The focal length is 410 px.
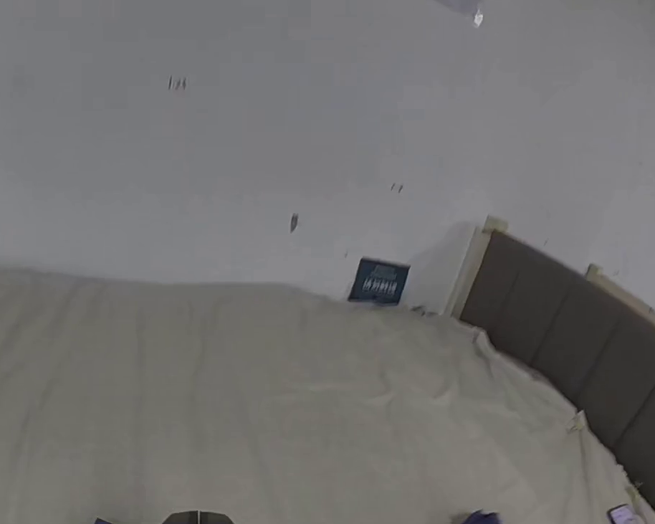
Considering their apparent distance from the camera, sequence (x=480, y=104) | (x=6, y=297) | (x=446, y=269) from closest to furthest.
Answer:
(x=6, y=297)
(x=480, y=104)
(x=446, y=269)

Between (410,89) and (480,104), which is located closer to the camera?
(410,89)

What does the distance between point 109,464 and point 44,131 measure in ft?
2.447

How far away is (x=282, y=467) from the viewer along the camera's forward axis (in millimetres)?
452

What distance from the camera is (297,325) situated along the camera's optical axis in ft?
2.814

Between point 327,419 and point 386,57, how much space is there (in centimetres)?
88.7

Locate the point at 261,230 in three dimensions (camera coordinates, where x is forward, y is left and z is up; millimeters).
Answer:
(1014, 161, 80)

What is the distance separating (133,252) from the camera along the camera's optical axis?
2.928ft

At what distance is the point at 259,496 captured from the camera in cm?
39.4

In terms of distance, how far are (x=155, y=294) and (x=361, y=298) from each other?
0.614 meters

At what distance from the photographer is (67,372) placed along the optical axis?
0.465 metres

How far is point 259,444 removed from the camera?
1.556 ft

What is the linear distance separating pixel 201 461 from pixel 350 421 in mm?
254

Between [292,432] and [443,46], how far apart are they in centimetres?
106.6

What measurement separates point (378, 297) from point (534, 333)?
46.8 centimetres

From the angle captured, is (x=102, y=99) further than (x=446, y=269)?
No

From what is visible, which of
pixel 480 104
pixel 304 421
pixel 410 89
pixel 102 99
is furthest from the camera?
pixel 480 104

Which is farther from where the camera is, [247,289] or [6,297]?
[247,289]

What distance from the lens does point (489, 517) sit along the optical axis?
0.437m

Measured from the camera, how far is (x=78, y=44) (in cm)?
69.8

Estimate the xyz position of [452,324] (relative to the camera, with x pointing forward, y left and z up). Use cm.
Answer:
(116.3, -36.9, -16.5)

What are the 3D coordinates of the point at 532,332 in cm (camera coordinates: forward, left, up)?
(99.3, -54.2, -15.5)

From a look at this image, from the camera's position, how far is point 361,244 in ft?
3.762
